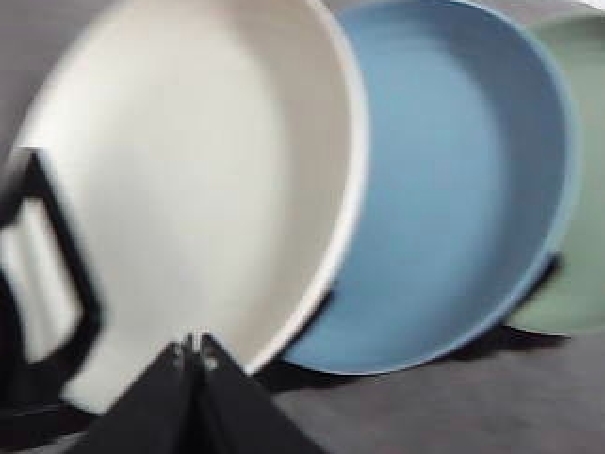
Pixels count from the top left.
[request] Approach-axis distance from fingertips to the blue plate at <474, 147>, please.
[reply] The blue plate at <474, 147>: 30.5 centimetres.
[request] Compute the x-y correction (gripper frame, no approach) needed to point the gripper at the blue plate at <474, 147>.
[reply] It's 13.9 centimetres right and 5.9 centimetres down.
